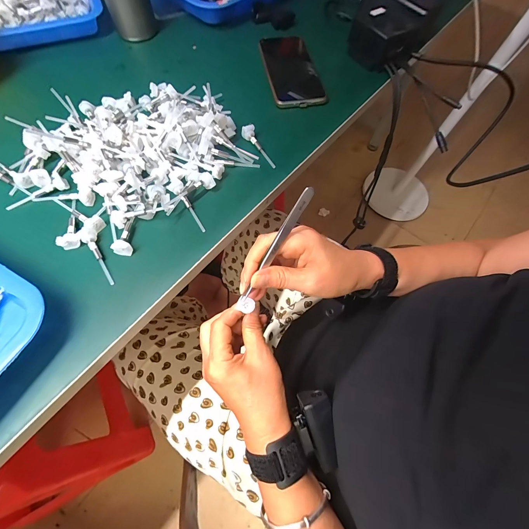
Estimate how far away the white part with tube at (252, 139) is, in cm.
33.7
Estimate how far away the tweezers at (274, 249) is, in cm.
24.6
